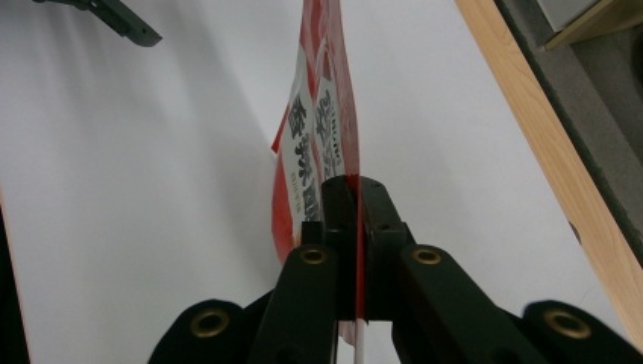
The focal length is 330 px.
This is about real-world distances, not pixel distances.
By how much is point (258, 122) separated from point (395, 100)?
148 millimetres

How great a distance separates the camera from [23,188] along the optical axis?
25.7 centimetres

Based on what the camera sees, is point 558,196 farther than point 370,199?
Yes

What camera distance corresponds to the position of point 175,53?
1.040 feet

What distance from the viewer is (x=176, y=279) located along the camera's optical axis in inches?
10.26

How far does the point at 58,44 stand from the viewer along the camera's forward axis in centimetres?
29.5

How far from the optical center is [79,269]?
0.816 feet

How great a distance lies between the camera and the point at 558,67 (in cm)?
129.5

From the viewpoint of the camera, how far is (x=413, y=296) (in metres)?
0.064

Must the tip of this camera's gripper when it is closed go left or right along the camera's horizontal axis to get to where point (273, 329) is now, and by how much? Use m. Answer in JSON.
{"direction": "left", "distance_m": 0.016}

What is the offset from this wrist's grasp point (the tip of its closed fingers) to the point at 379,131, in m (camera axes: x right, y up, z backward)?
(0.052, 0.059, -0.228)

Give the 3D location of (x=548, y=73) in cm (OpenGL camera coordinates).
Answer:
(88.6, 42.1, -127.4)

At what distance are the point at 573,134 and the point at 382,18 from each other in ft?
3.942

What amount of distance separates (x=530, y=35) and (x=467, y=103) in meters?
1.255

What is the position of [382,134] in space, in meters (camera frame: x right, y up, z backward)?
(0.064, 0.049, -0.340)

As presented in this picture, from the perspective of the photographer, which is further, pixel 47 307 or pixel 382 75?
pixel 382 75

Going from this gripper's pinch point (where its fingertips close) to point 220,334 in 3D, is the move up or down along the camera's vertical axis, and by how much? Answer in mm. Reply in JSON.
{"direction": "down", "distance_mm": 19}

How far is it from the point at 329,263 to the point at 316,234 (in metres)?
0.019

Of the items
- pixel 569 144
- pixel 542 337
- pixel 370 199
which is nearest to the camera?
pixel 542 337

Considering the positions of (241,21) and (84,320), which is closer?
(84,320)

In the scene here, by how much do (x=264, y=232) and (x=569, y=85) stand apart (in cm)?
148.3

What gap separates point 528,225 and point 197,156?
0.341 metres

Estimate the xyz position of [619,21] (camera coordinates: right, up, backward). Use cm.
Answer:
(120.1, 64.2, -132.1)

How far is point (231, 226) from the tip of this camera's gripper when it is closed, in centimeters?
19.2

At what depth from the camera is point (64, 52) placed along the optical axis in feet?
0.966

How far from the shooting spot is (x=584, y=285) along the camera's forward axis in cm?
34.0

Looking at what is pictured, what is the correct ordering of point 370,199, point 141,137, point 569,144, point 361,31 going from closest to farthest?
point 370,199, point 141,137, point 361,31, point 569,144
